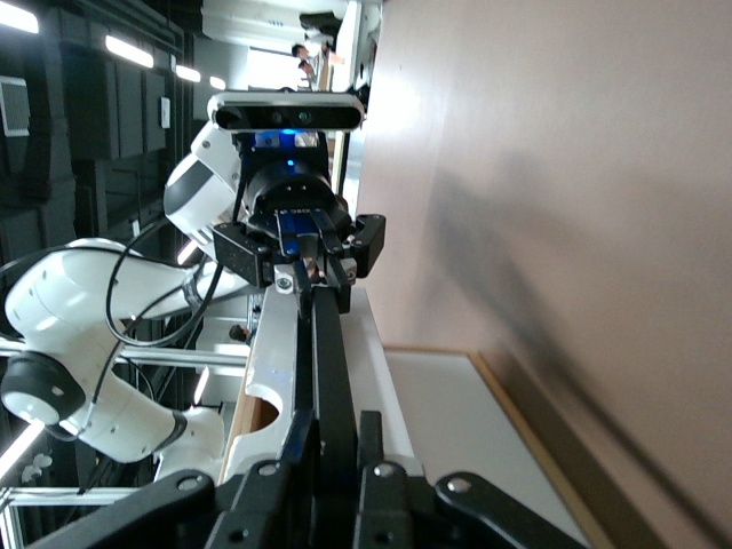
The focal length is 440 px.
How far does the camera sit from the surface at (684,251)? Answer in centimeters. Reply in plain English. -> In camera coordinates, the surface at (684,251) has a depth of 20.1 centimetres.
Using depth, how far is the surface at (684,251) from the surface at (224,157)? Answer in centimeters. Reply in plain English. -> The surface at (684,251) and the surface at (224,157) are 34.9 centimetres apart.
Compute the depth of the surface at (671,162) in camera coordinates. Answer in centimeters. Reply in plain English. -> The depth of the surface at (671,162) is 21.2 centimetres.
